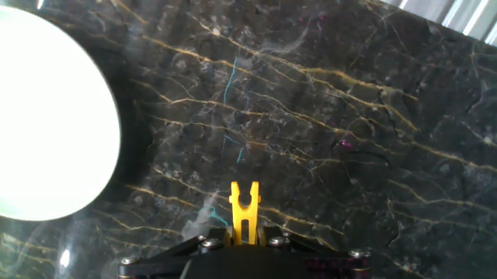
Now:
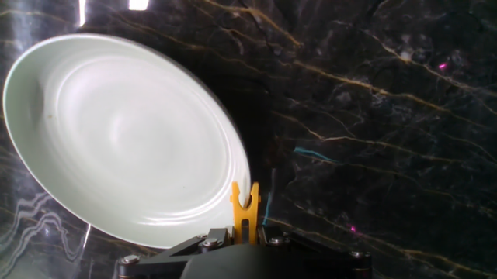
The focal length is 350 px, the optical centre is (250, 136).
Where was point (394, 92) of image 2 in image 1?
[213, 59]
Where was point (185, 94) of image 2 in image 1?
[60, 64]
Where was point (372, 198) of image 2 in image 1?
[213, 155]
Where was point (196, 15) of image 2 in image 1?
[70, 0]
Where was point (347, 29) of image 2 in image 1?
[176, 12]
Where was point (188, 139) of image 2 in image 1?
[61, 107]
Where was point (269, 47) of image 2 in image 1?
[124, 25]
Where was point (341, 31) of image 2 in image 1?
[172, 13]
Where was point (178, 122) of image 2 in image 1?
[53, 91]
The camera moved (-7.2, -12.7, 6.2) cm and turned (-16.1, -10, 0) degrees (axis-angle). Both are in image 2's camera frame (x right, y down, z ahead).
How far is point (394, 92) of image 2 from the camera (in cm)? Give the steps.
Same point in image 1: (213, 59)
Lens distortion: small
Corrected for the turn = (213, 59) rotated by (16.1, 10, 0) degrees = (274, -54)
Disparity in y = -54 - 92 = -146 px
Pixels from centre = -54 - 136 = -190 px
Depth = (focal length · move down - pixels from centre · move ahead) / disparity = (350 · (-12.7) - (-190) · 6.2) / (-146) = (-4445 - (-1178)) / (-146) = -3267 / (-146) = 22.4 cm
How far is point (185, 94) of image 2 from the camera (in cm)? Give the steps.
Same point in image 1: (60, 64)
Lens distortion: small
Corrected for the turn = (60, 64) rotated by (16.1, 10, 0) degrees = (119, -37)
Disparity in y = -37 - 94 = -131 px
Pixels from centre = -37 - 136 = -173 px
Depth = (focal length · move down - pixels from centre · move ahead) / disparity = (350 · (-12.7) - (-173) · 6.2) / (-131) = (-4445 - (-1072.6)) / (-131) = -3372.4 / (-131) = 25.7 cm
